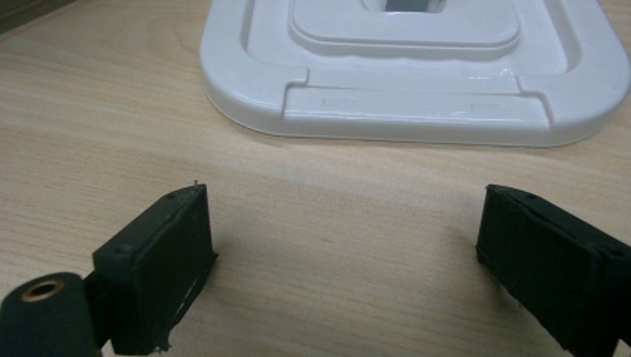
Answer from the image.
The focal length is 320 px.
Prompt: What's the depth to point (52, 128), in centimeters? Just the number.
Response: 12.5

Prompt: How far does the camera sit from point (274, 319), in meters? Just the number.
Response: 0.091

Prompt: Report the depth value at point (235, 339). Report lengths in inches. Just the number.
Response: 3.5

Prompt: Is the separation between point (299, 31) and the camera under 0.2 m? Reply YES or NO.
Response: YES.

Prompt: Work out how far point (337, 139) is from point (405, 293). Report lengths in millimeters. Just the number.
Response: 58

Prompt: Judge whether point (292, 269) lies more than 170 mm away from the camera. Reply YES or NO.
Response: NO.

